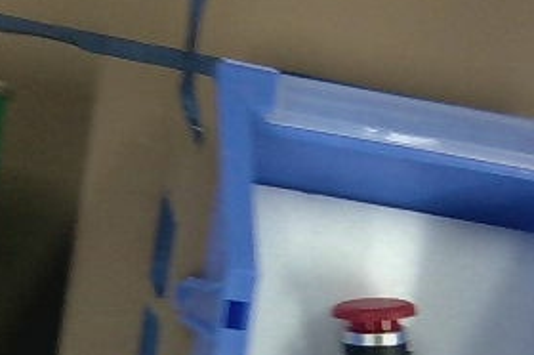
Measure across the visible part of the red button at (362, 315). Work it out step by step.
Actual span ~ 3.5 cm
Edge pixels: (334, 315), (412, 315)
Span in pixels = 412 - 334 = 78 px
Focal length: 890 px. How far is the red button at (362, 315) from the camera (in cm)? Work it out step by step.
Depth = focal length * actual span / span in pixels = 890 * 3.5 / 78 = 39.9 cm
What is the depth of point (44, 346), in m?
0.442
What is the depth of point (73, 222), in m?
0.443
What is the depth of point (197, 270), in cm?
45.1
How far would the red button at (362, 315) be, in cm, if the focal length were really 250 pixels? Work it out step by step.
Depth = focal length * actual span / span in pixels = 250 * 3.5 / 78 = 11.2 cm
